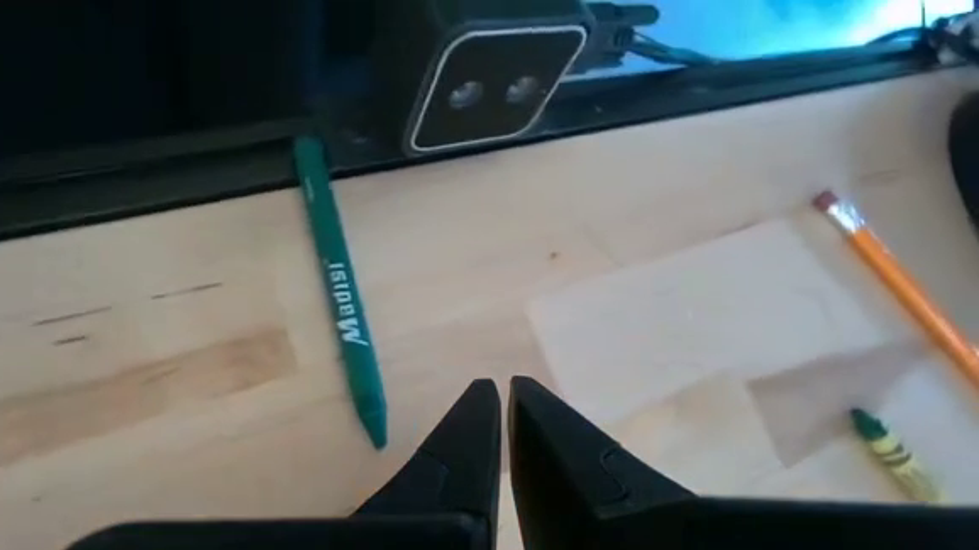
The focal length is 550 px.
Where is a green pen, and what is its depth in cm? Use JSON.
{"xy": [339, 313], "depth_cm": 14.7}
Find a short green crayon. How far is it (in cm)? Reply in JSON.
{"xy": [883, 444], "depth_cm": 19.5}
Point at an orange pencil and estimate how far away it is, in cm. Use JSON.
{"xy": [896, 290], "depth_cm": 23.3}
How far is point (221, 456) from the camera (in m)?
0.13
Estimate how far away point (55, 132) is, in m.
0.14
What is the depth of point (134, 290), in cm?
13.4
